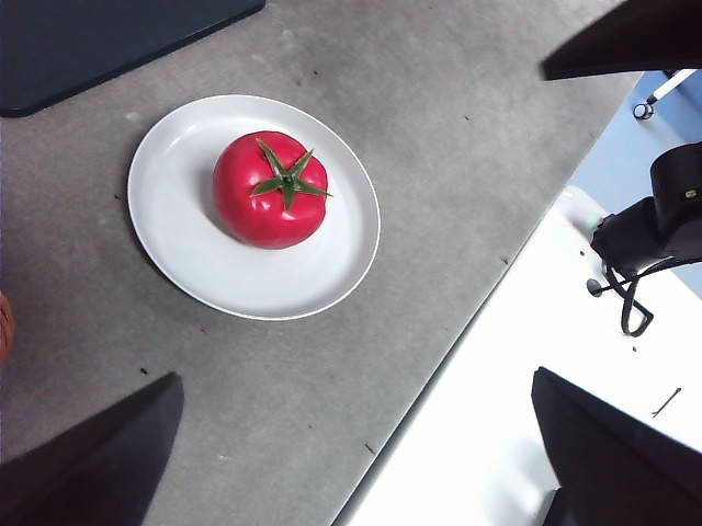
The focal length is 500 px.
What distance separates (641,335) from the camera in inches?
19.71

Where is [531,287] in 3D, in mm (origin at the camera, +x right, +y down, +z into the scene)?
(163, 23, 471)

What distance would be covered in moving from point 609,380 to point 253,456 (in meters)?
0.331

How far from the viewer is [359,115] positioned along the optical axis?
468 millimetres

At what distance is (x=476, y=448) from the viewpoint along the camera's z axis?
384 mm

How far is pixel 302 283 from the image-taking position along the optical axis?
375mm

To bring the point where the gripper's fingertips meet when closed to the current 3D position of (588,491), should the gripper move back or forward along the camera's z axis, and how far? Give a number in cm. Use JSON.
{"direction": "back", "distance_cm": 2.6}

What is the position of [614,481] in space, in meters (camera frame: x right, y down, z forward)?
(0.045, 0.038, 0.088)

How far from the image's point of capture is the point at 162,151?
36.2 cm

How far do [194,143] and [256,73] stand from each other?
9.9cm

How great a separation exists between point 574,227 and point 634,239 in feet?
0.192

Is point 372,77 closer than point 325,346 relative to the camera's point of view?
No

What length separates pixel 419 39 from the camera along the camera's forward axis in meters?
0.544

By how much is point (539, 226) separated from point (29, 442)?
0.455 m

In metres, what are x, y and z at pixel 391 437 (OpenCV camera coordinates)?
(0.023, 0.127, 0.362)

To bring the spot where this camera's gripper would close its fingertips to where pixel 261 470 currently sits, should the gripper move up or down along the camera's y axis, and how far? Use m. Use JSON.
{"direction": "down", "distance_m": 0.103}

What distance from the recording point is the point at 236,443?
319 millimetres

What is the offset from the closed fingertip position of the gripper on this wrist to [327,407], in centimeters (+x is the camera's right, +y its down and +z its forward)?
(-2.3, 7.2, 22.8)

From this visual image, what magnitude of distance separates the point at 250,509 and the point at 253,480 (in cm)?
1.6

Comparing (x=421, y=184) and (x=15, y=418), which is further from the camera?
(x=421, y=184)

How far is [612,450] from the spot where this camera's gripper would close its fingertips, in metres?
0.056

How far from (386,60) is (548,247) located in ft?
0.824

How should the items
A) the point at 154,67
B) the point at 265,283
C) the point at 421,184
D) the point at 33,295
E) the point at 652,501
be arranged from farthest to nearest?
the point at 421,184, the point at 154,67, the point at 265,283, the point at 33,295, the point at 652,501

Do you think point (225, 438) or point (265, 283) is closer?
point (225, 438)

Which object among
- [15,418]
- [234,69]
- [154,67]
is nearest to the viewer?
[15,418]

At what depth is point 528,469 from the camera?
395 mm

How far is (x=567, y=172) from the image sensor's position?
0.561 metres
